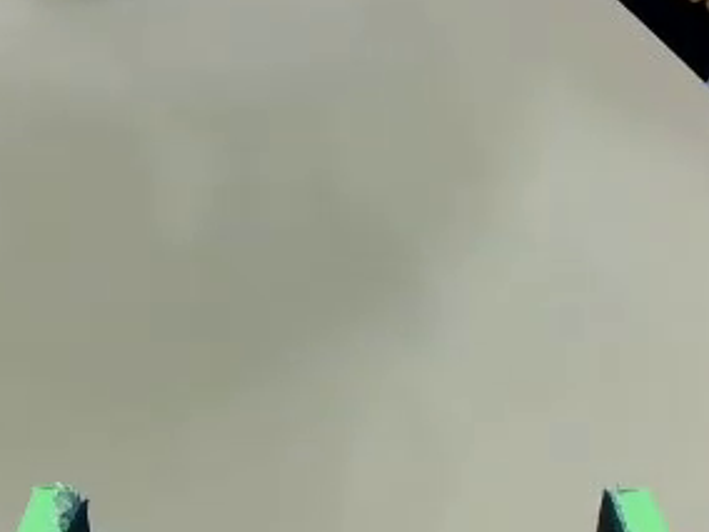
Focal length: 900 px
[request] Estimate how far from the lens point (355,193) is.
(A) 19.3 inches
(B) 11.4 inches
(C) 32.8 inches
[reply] (A)
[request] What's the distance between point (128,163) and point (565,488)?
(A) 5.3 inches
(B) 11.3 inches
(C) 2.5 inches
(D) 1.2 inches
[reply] (B)
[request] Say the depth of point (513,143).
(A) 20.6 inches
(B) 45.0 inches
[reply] (A)
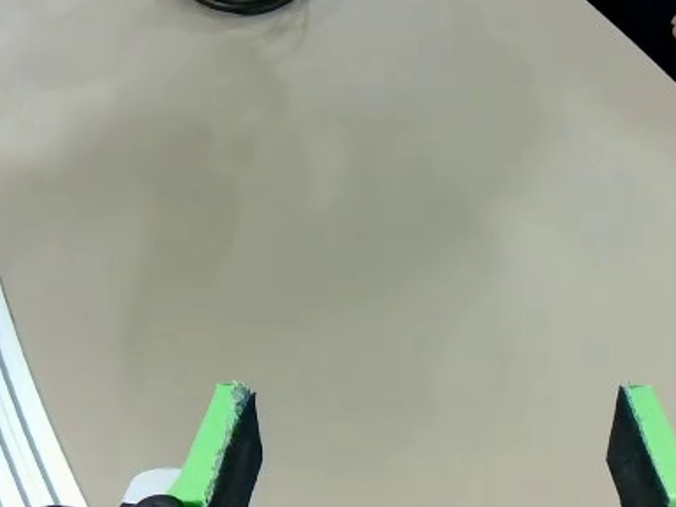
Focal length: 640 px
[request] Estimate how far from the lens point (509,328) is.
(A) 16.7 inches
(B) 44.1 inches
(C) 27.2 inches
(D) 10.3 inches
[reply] (A)
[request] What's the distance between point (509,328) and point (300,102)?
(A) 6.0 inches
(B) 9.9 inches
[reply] (B)
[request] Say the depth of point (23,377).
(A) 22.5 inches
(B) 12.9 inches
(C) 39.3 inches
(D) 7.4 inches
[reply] (A)
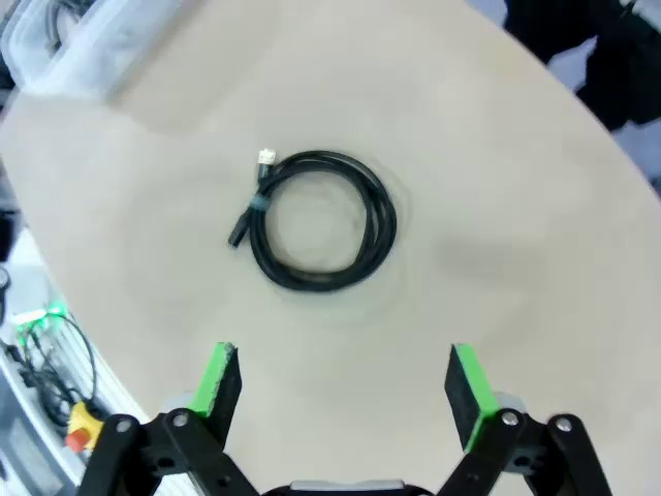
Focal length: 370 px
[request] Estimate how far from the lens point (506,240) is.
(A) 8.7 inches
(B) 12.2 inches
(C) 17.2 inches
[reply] (B)
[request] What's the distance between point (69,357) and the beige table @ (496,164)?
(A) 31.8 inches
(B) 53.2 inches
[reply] (A)
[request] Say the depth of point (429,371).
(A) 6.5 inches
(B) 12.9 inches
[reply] (B)
